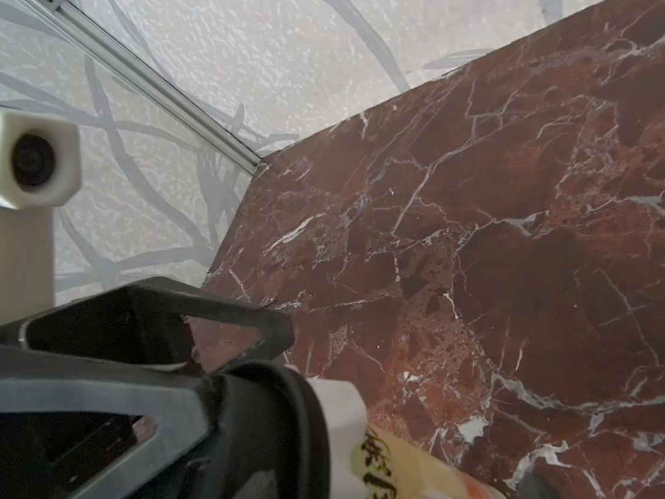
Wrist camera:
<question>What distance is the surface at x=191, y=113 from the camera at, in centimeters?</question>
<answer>77.2</answer>
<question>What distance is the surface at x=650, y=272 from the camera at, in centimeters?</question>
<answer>21.2</answer>
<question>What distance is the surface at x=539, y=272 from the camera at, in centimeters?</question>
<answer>26.6</answer>
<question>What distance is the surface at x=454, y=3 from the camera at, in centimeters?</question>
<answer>43.5</answer>
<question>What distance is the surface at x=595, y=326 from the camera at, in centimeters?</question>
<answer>22.2</answer>
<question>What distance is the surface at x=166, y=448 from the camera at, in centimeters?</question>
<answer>12.5</answer>
